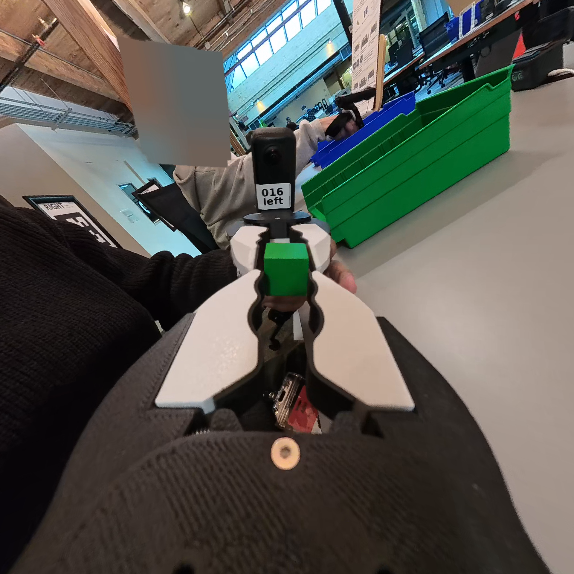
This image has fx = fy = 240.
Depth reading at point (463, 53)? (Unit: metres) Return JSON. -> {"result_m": 2.04}
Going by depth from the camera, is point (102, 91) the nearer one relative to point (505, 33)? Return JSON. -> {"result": false}
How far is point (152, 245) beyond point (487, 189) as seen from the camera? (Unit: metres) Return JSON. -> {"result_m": 3.77}
